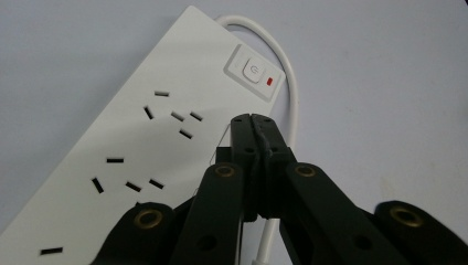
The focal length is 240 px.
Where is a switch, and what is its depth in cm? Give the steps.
Position in the image: (254, 69)
Endpoints: (245, 65), (262, 73)
Apparent span = √((262 - 245)² + (73 - 65)²) = 19 px
Physical span ≈ 1.3 cm
Distance = focal length × physical span / apparent span = 240 × 1.3 / 19 = 16.4 cm
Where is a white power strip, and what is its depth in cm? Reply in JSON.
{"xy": [203, 80], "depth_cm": 15.1}
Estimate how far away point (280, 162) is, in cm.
7.9
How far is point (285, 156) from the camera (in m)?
0.080
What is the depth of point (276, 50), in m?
0.212
